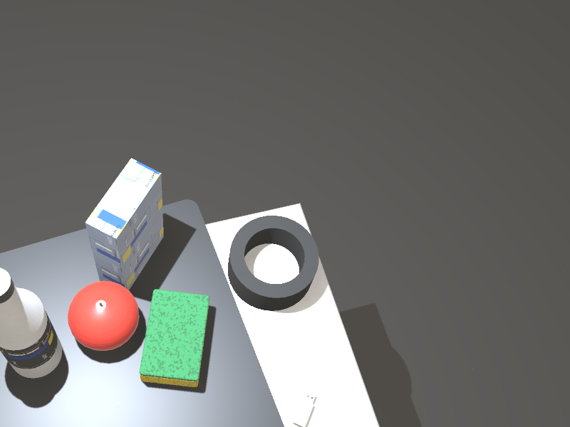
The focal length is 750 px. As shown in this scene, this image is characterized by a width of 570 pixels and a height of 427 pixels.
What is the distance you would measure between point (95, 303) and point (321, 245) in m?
0.89

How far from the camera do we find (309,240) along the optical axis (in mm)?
946

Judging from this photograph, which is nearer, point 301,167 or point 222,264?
point 222,264

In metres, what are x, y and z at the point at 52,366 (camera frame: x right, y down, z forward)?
(-0.270, 0.178, 0.868)

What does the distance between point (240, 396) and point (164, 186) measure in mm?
879

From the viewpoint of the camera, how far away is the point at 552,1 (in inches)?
83.44

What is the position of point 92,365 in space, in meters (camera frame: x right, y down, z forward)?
(-0.228, 0.181, 0.888)

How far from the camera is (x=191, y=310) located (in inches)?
35.33

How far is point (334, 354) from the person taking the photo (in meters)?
0.93

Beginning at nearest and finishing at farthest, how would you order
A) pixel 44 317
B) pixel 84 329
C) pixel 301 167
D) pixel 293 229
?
pixel 44 317 → pixel 84 329 → pixel 293 229 → pixel 301 167

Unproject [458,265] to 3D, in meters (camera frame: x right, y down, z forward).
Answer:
(0.396, 0.118, 1.705)

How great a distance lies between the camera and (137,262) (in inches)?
35.93

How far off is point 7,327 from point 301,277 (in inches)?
13.79

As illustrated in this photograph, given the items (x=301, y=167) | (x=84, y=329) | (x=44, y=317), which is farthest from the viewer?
(x=301, y=167)

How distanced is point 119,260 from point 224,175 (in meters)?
0.91

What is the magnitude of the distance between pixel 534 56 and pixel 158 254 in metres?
1.43

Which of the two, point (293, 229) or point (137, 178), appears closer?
point (137, 178)

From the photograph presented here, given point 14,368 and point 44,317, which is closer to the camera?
point 44,317

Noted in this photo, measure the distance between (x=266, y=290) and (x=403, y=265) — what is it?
83.0 cm

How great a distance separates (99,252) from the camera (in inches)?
33.26

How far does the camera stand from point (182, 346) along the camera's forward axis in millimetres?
876

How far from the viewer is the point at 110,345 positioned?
0.86m

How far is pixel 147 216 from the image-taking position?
0.85m
